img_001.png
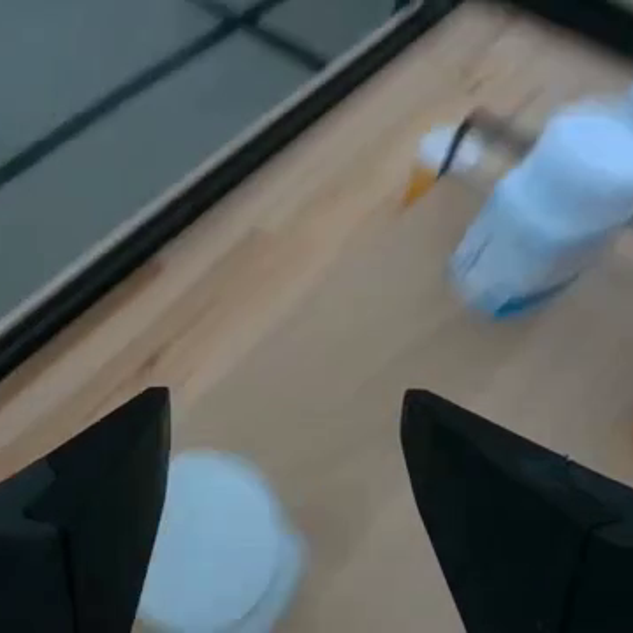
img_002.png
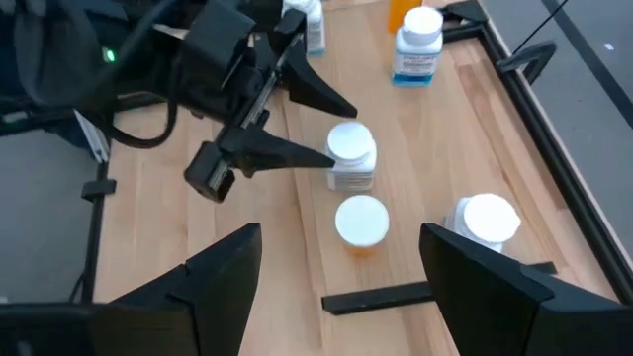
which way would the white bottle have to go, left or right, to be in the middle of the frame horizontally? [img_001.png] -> left
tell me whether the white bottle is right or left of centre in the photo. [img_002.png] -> right
